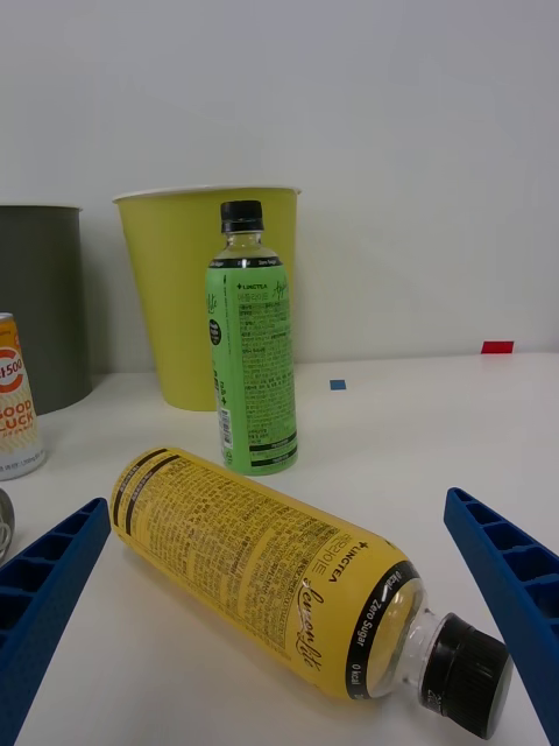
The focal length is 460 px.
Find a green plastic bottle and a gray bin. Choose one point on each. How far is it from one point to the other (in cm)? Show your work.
Green plastic bottle: pixel (252, 349), depth ≈ 33.2 cm
Gray bin: pixel (41, 304), depth ≈ 50.2 cm
Difference in the image plane ≈ 25.0 cm
Depth difference = 50.2 - 33.2 = 17.0 cm
Total distance = √(difference in the image plane² + depth difference²) = √(25.0² + 17.0²) = 30.2 cm
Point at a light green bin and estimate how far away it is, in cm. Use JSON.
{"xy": [175, 291], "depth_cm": 46.4}
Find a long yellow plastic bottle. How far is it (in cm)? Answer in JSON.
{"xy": [269, 570], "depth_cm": 18.4}
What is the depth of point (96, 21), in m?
0.54
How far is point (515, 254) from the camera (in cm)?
62.2
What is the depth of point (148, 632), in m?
0.22
